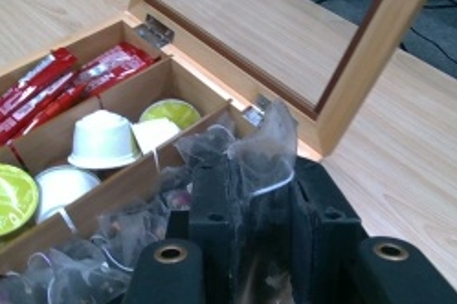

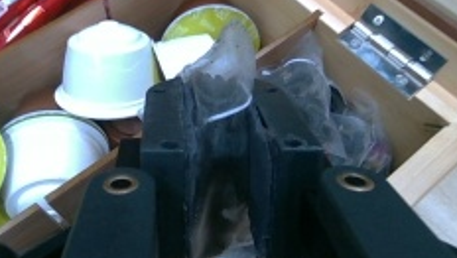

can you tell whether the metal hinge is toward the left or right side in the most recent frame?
right

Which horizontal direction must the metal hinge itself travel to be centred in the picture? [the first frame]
right

